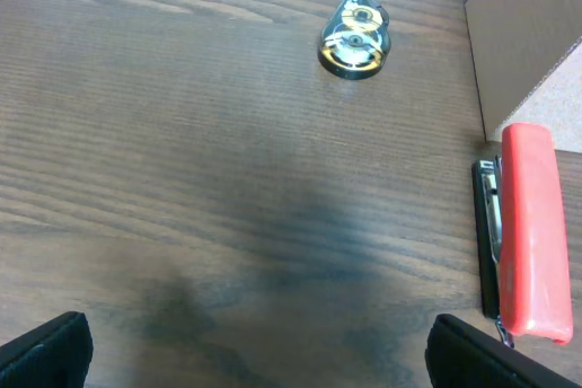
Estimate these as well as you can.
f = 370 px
Question: longest dimension the red stapler at column 518, row 191
Use mm. No need to be exact. Tell me briefly.
Answer: Looks like 98 mm.

Question: Estimate the distance between the camera and the red stapler at column 518, row 191. Use mm. No need to be exact. Tell me briefly.
Answer: Depth: 165 mm.

Question: Please tell me the depth of the box at column 543, row 40 as seen from the camera. Use mm. No need to be exact. Tell me briefly.
Answer: I'd say 182 mm.

